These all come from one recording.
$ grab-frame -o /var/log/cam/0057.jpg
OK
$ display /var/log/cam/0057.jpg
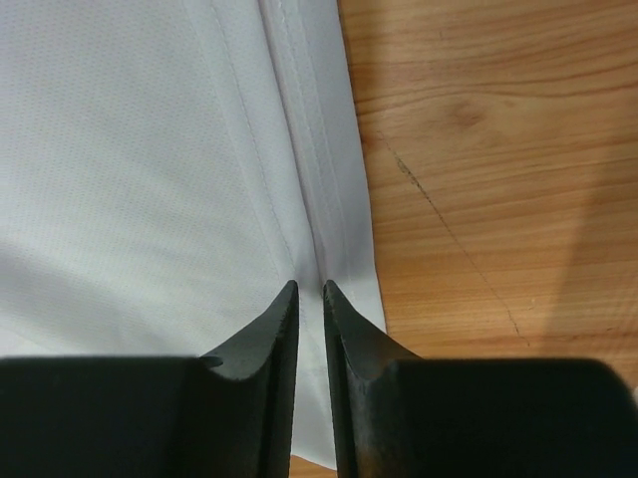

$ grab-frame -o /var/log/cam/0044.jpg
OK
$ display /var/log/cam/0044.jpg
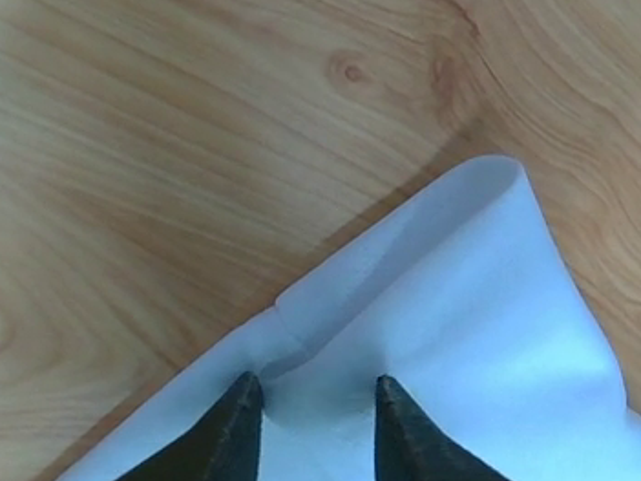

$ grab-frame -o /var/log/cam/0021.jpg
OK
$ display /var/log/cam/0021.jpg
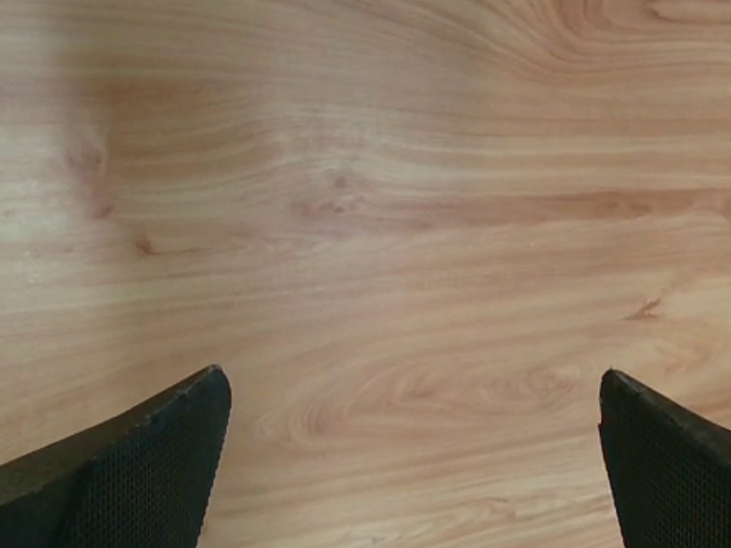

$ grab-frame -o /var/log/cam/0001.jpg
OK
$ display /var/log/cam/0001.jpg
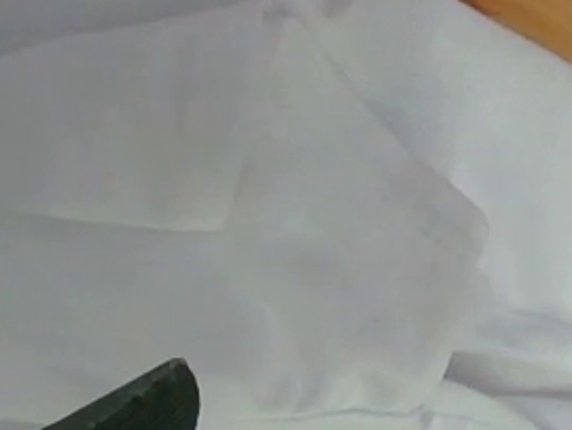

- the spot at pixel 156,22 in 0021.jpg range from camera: 21.9 centimeters.
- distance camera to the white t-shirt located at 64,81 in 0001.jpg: 20.0 centimeters.
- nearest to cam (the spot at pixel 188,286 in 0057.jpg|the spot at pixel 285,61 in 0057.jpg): The spot at pixel 285,61 in 0057.jpg.
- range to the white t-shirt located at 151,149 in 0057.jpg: 12.2 centimeters.
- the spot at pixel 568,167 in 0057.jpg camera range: 12.6 centimeters.
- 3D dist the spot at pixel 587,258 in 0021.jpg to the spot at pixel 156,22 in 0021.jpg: 21.9 centimeters.
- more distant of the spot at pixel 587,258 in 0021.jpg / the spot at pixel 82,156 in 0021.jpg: The spot at pixel 587,258 in 0021.jpg.
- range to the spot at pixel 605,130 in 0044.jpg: 15.6 centimeters.
